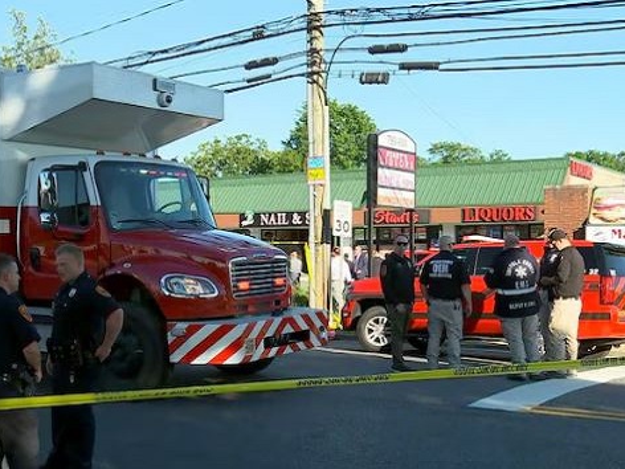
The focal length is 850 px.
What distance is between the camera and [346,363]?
1140 centimetres

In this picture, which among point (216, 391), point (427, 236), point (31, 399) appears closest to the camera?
point (31, 399)

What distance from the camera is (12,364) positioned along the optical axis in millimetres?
4679

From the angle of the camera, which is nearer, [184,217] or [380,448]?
[380,448]

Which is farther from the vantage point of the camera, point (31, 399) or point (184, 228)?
point (184, 228)

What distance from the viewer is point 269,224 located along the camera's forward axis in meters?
35.0

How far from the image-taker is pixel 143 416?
25.6 feet

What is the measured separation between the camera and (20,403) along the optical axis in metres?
4.56

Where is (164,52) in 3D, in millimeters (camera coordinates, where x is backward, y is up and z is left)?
(-20380, 4370, 3543)

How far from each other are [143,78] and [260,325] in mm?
3161

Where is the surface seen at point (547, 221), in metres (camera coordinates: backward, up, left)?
(-24.39, 0.36, -6.65)

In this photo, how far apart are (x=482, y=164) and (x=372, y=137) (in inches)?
607

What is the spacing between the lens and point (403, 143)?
18.7m

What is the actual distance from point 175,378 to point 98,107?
3.19m

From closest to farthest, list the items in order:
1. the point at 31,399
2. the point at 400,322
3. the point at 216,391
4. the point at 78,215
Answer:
the point at 31,399 < the point at 216,391 < the point at 78,215 < the point at 400,322

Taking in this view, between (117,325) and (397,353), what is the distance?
233 inches

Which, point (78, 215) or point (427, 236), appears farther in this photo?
point (427, 236)

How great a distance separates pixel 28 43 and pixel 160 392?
26.7m

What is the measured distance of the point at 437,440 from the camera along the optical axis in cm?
688

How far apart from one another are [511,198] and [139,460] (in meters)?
25.4

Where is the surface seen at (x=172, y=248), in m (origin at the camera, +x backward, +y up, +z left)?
(-8.49, -0.14, 1.40)

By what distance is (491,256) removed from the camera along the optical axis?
12758 millimetres

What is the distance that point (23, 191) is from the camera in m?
9.38
